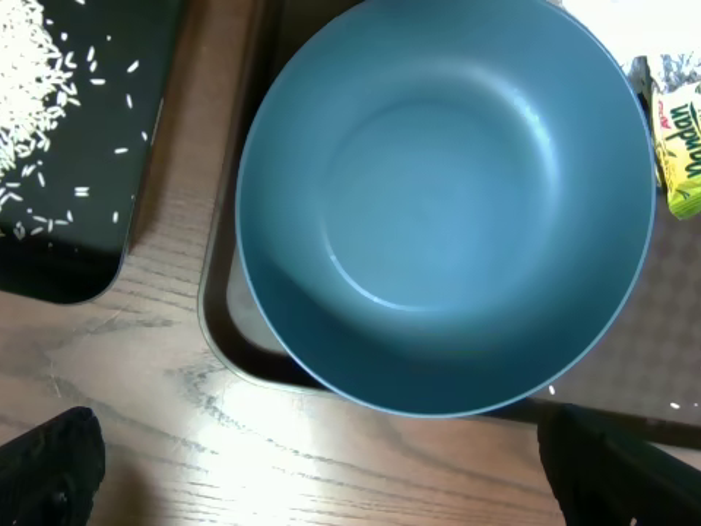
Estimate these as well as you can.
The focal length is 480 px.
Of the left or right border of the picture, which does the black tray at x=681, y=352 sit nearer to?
right
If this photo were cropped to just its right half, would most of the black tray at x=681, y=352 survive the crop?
yes
